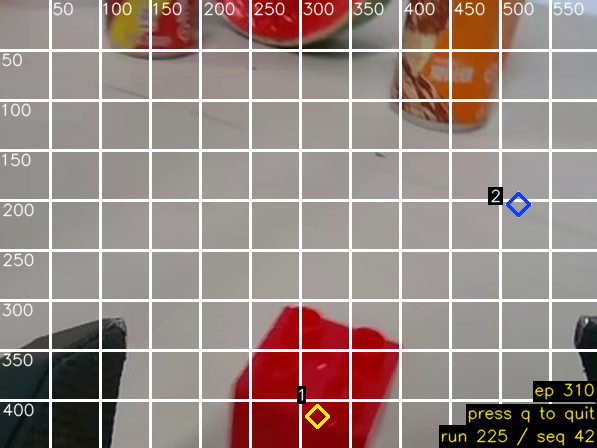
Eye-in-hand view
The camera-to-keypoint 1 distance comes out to 5.3 in.
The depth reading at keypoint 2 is 11.5 in.
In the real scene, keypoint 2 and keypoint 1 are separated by 7.4 in, point to point.
